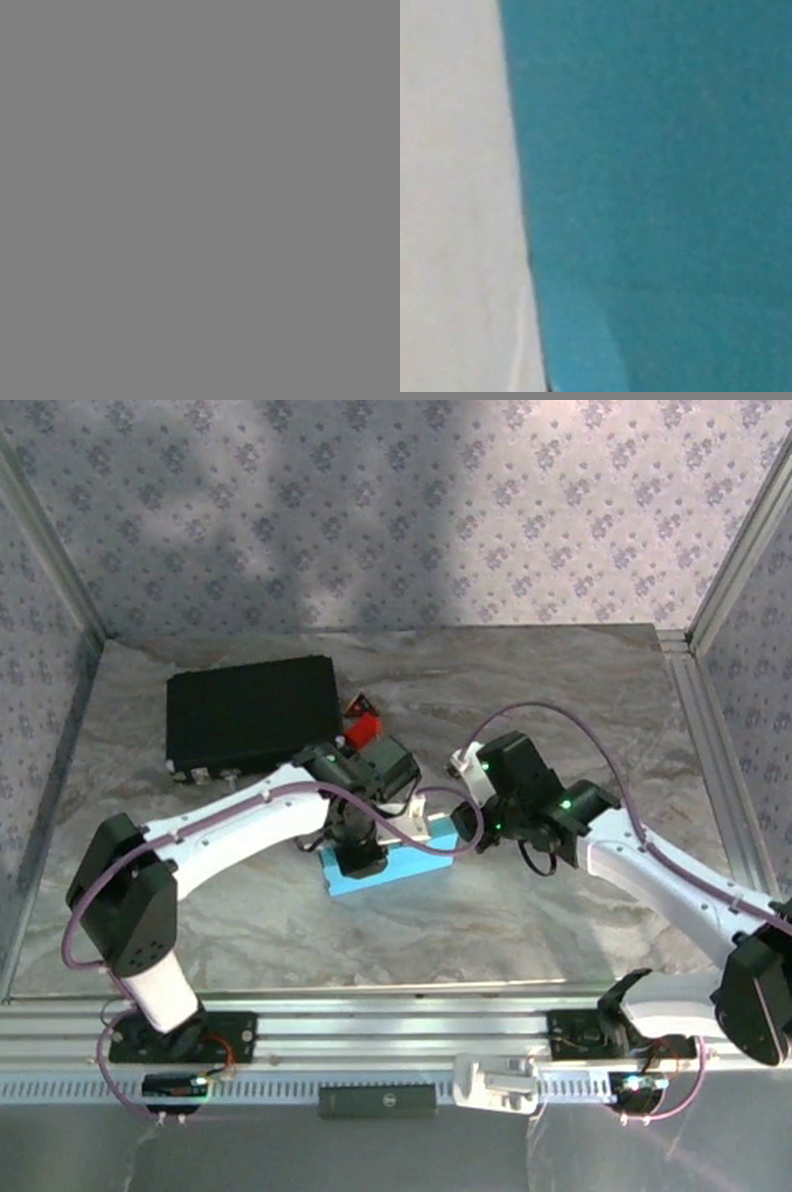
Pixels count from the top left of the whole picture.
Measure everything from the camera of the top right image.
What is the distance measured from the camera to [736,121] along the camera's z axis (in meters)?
0.049

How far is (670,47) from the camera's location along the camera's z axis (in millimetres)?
48

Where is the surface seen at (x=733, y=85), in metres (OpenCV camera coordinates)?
(0.009, -0.008, 0.048)

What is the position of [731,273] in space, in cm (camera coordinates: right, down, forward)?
(1.0, 0.6, 5.3)

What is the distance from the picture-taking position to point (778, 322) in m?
0.054

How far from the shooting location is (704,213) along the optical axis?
0.052m

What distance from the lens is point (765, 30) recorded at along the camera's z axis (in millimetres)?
46

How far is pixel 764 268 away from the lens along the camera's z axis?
0.052 m

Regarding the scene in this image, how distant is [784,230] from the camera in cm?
5.1

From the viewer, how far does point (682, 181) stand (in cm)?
5.1

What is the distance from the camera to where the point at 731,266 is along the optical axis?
0.173ft
